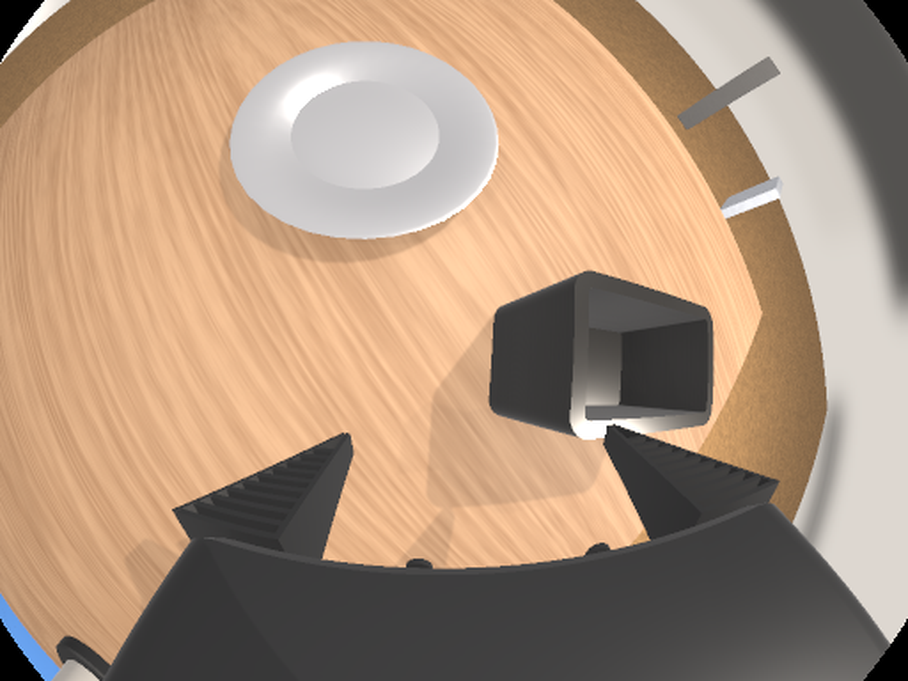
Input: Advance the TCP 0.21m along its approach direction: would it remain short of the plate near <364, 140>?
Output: no
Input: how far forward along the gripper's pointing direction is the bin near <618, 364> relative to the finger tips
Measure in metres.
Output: roughly 0.108m
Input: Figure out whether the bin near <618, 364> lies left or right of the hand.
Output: right
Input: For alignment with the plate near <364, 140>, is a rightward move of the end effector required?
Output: no
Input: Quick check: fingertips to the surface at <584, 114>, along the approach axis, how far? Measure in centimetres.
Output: roughly 20.0cm
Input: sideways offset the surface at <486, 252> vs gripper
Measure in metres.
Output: right 0.011m
